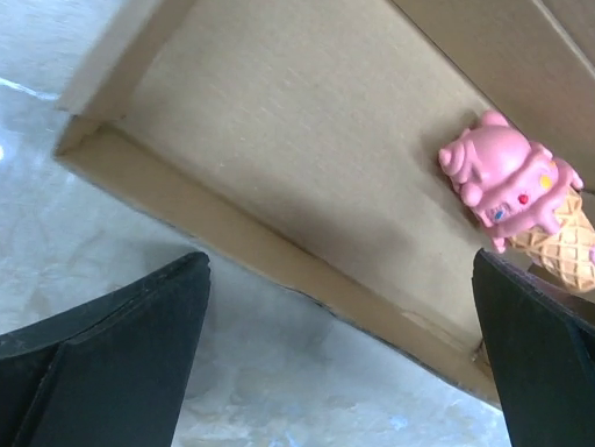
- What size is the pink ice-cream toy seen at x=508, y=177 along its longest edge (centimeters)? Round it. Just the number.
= 7
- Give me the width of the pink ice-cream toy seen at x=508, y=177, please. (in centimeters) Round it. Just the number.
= 4
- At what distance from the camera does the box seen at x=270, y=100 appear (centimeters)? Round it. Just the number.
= 15
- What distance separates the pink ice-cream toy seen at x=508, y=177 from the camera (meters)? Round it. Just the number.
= 0.16
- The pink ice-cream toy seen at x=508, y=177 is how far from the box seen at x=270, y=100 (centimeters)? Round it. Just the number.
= 8
